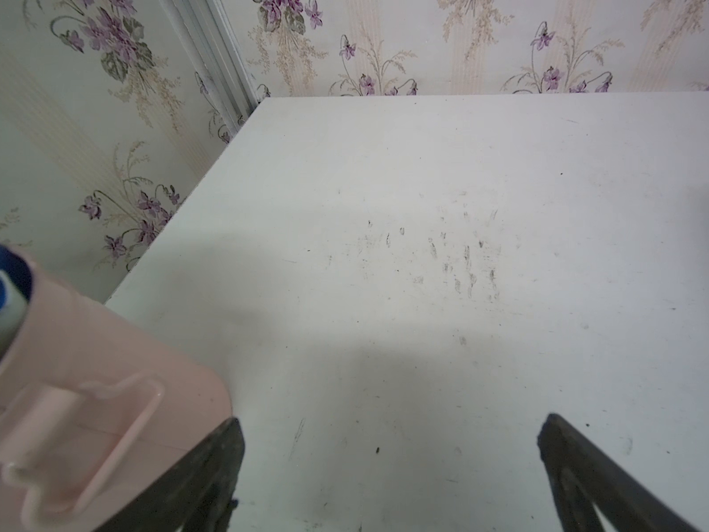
[INFO] the pink pen cup near (88,392) range from camera: 3.7 inches
[INFO] the pink pen cup near (88,392) horizontal side vs hand: left
[INFO] gripper-frame up/down to the pink pen cup near (88,392): 0.4 inches up
